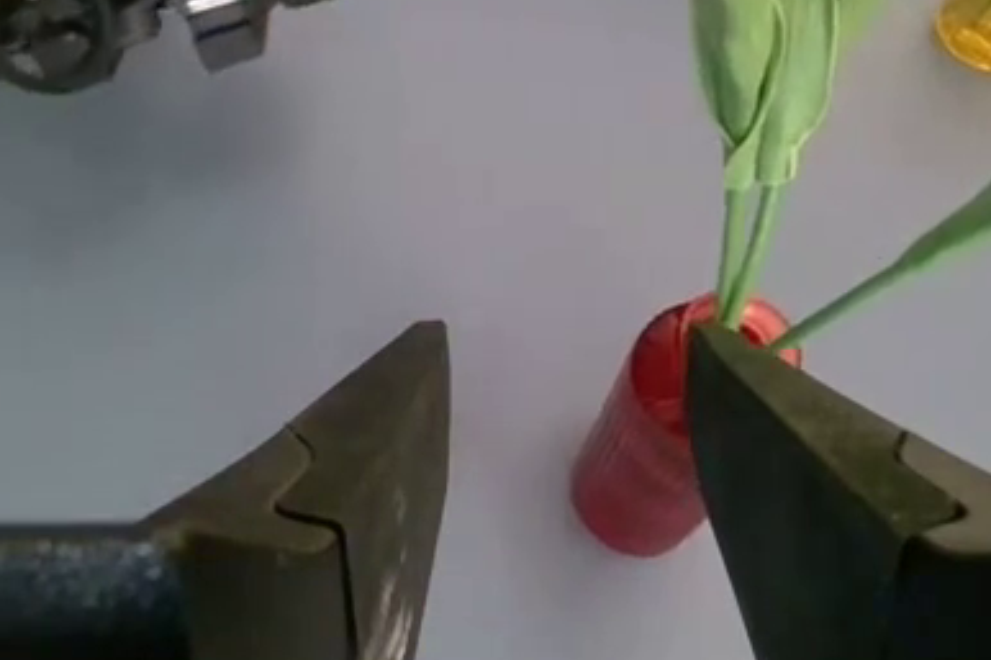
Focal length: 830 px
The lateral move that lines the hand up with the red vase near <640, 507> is 3.8cm to the right.
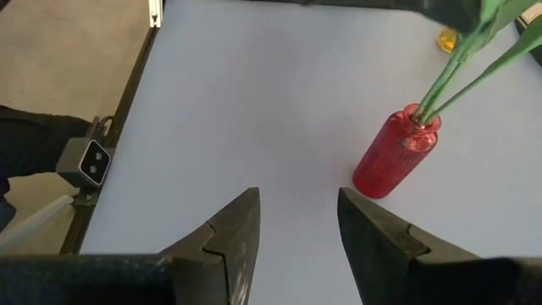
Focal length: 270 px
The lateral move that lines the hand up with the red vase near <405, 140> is 11.1cm to the right.
